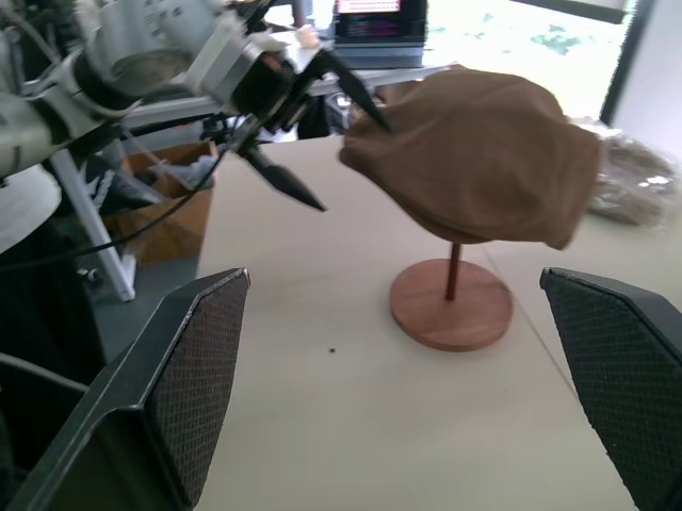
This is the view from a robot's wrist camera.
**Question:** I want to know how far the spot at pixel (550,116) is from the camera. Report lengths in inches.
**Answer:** around 12.8 in

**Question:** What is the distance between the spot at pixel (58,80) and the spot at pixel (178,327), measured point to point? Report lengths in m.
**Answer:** around 0.413 m

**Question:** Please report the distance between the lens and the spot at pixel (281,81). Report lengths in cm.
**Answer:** around 31.5 cm

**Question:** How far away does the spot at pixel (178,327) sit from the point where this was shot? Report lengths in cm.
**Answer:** around 6.7 cm

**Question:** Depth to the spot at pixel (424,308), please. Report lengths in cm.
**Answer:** around 47.4 cm

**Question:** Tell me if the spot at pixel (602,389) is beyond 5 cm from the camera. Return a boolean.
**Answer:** true

